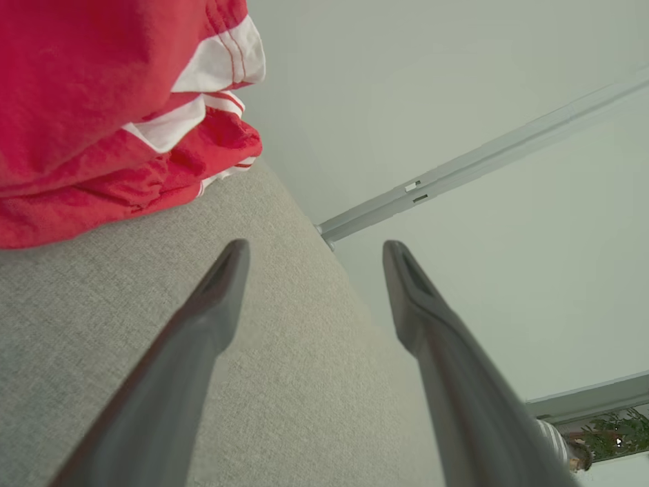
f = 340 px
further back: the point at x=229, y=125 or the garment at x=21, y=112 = point at x=229, y=125
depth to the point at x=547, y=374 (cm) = 107.2
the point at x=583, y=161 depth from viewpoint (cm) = 65.7
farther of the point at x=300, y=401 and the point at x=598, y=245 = point at x=598, y=245
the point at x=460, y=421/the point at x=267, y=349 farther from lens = point at x=267, y=349
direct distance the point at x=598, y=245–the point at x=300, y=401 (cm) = 83.3
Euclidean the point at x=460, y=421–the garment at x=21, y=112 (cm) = 13.8
